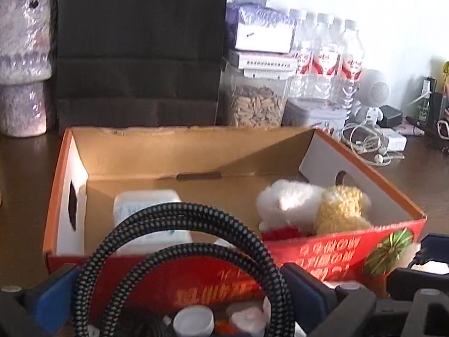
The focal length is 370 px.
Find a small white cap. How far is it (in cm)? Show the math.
Location: (193, 322)
Edge pixels: (172, 325), (214, 319)
Size in pixels = √((214 - 172)² + (325 - 319)²) = 42 px
Real size ≈ 3.1 cm
Distance = focal length × real size / size in pixels = 370 × 3.1 / 42 = 27.3 cm
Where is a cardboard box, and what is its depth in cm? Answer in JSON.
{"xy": [221, 168], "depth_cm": 47.8}
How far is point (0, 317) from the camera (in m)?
0.08
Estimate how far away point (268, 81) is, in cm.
57.3
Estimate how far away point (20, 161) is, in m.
0.49
